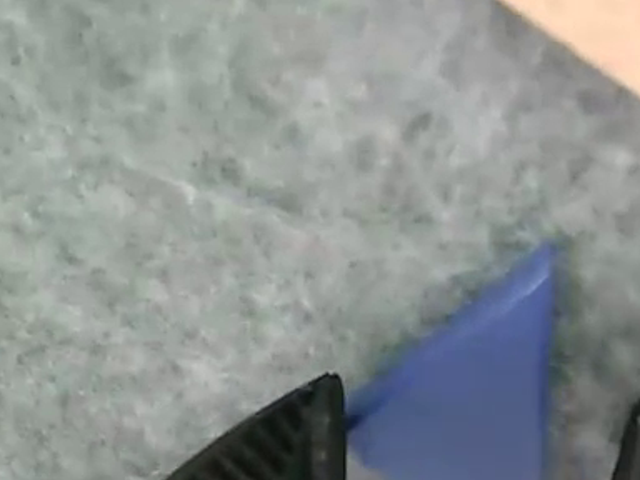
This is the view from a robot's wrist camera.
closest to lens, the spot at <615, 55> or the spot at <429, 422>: the spot at <615, 55>
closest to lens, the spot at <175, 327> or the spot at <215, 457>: the spot at <215, 457>
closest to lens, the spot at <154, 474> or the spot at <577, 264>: the spot at <577, 264>
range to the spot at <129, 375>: 135mm
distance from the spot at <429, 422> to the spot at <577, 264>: 34mm
